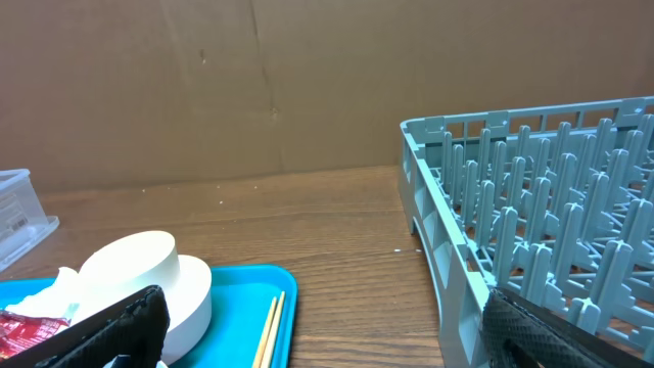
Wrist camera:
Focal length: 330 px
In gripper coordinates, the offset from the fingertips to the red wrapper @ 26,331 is 28.6 cm to the left, 18.9 cm down and 15.4 cm forward.
